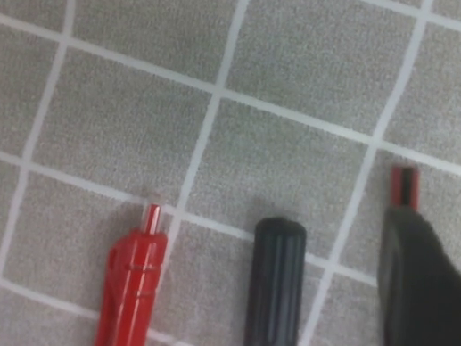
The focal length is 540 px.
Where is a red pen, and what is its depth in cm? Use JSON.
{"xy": [136, 256], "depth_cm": 16.2}
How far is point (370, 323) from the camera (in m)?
0.17
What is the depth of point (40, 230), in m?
0.17
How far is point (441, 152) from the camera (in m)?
0.16
